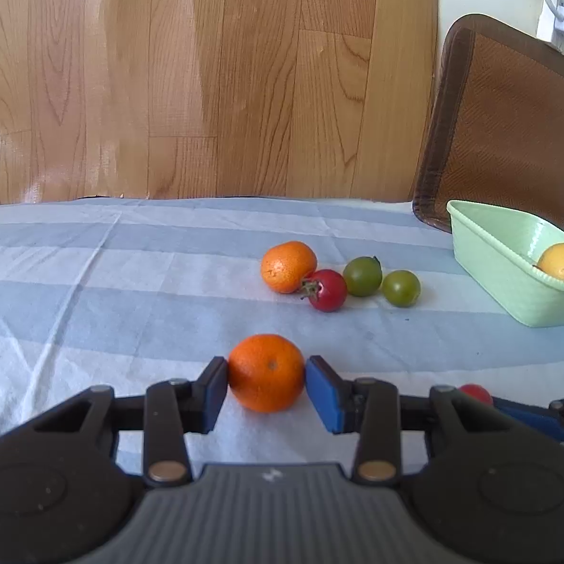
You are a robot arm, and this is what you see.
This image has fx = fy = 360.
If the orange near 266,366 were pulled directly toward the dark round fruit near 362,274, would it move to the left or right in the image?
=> right
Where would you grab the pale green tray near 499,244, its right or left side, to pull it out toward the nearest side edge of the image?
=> right
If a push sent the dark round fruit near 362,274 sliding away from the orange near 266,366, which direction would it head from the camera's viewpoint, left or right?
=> right
